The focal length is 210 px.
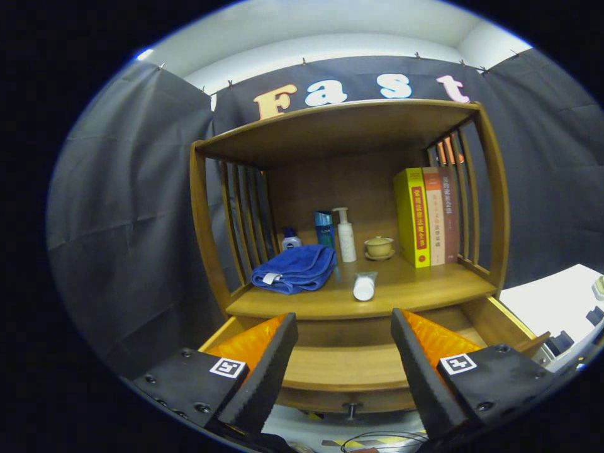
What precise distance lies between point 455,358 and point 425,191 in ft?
1.537

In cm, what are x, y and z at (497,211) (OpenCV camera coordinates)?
(32.9, -3.5, 23.4)

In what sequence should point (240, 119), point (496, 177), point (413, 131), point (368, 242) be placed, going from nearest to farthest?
point (496, 177) < point (413, 131) < point (368, 242) < point (240, 119)

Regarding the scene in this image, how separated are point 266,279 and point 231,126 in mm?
969

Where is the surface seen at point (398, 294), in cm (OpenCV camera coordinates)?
(17.8, 14.8, 33.8)

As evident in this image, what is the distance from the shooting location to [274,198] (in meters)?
0.696

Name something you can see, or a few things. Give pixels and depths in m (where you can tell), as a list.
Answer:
- saucer (379, 258): 0.566 m
- white table (565, 302)
- small bottle (291, 240): 0.654 m
- countertop (413, 292): 0.325 m
- folded blue towel (295, 268): 0.453 m
- white tube (365, 286): 0.345 m

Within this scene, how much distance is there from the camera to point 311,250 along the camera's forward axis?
52.0 centimetres

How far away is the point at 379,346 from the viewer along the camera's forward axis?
1.109ft

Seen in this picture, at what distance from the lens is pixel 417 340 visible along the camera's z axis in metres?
0.086

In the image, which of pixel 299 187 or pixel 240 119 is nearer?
pixel 299 187

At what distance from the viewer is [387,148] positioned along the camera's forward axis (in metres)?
0.531

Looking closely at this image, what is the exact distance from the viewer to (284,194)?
68.6 centimetres

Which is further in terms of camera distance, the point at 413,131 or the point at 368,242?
the point at 368,242

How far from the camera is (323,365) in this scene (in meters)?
0.316

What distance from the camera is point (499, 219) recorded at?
0.231m

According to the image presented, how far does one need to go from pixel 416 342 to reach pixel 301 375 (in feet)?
1.102

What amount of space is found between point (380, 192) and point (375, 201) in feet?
0.109
